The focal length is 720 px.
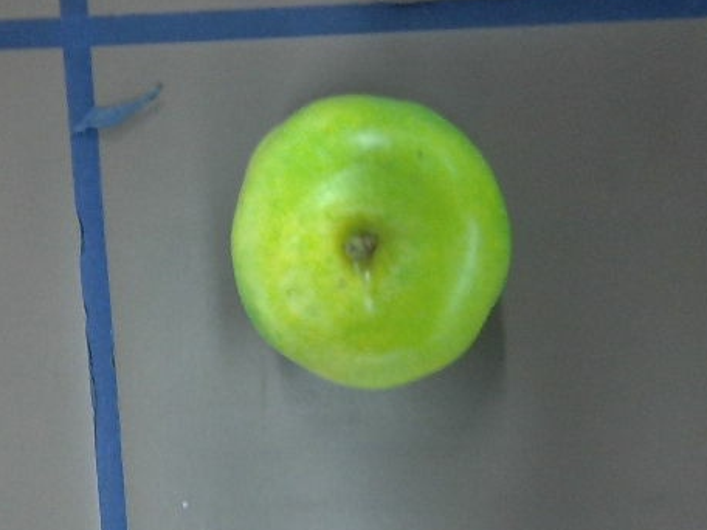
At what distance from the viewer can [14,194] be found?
9.63 inches

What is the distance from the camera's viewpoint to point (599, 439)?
238mm

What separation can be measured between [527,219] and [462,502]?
0.097m

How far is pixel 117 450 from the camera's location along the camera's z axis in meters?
0.249

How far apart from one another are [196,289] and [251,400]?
42mm

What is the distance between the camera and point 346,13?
236mm

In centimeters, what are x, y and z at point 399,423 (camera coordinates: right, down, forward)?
(1.5, 5.3, 23.8)

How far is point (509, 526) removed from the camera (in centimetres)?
24.0

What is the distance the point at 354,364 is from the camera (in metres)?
0.227

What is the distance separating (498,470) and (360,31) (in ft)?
0.497

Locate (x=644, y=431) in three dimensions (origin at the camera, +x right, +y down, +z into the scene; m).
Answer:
(0.096, 0.055, 0.238)

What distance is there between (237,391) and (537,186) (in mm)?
119

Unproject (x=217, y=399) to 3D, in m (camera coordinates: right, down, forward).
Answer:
(-0.046, 0.045, 0.239)

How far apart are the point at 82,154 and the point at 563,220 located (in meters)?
0.160

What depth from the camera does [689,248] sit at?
23.4 centimetres

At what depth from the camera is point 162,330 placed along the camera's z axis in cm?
23.9

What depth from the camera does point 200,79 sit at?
0.235 metres

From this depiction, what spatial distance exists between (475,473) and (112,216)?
0.148 m
